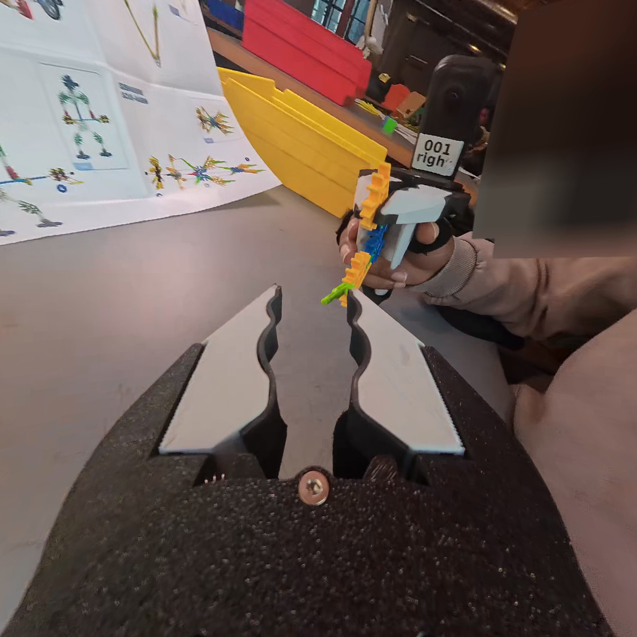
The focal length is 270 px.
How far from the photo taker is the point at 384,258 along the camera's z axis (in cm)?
25.2

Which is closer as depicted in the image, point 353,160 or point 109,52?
point 109,52

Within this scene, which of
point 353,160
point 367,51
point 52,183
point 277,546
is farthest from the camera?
point 367,51

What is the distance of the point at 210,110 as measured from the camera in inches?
14.24

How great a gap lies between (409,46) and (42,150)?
6.276 metres

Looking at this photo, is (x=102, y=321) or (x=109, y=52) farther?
(x=109, y=52)

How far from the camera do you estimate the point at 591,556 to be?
0.185m

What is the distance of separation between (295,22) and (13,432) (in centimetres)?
81.2

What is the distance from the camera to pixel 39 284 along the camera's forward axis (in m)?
0.185

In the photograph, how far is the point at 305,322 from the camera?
0.267 m

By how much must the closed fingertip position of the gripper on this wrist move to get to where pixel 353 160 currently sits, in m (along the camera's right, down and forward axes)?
(0.054, -0.225, 0.253)

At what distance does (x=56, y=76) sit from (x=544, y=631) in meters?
0.385

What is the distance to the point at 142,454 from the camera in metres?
0.061

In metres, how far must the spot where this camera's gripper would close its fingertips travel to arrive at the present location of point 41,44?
0.291

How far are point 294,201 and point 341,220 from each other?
8.8cm

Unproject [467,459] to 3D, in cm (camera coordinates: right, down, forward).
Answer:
(3.4, 3.2, 6.1)

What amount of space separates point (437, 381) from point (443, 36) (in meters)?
6.553

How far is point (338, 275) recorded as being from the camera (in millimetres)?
351

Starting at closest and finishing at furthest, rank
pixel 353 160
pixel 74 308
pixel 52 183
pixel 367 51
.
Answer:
pixel 74 308
pixel 52 183
pixel 353 160
pixel 367 51

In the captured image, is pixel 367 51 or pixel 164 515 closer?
pixel 164 515

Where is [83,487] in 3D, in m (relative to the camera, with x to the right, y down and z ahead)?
(-0.049, 0.035, 0.056)

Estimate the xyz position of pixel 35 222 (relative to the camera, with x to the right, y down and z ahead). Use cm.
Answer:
(-22.9, -7.8, 21.6)

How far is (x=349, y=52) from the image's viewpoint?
1.875 feet

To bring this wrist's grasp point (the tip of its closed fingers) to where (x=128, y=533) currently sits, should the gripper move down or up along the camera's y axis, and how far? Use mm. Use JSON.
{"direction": "down", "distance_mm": 53}

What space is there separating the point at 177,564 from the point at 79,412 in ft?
0.500

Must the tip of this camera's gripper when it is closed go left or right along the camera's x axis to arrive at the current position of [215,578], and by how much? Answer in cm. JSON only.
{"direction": "left", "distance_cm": 1.6}

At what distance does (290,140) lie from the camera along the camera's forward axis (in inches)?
16.49
